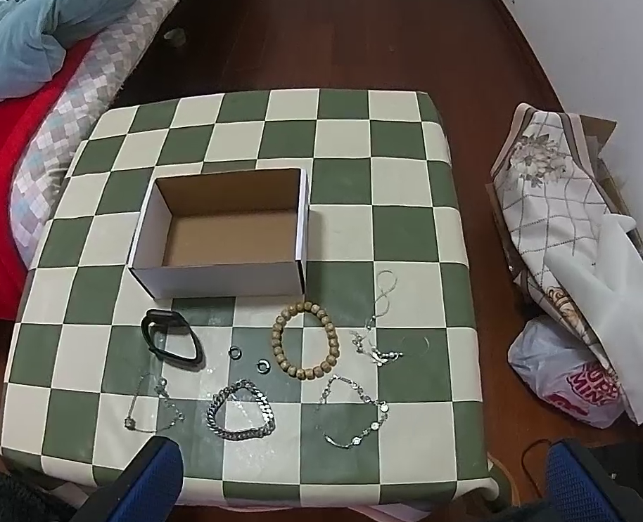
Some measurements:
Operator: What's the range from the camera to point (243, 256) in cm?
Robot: About 50.1 centimeters
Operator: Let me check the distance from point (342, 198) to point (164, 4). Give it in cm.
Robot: About 87.6 centimeters
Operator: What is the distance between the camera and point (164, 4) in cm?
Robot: About 96.2 centimeters
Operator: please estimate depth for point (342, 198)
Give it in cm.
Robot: About 54.0 centimeters
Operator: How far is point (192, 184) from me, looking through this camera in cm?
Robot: About 49.6 centimeters
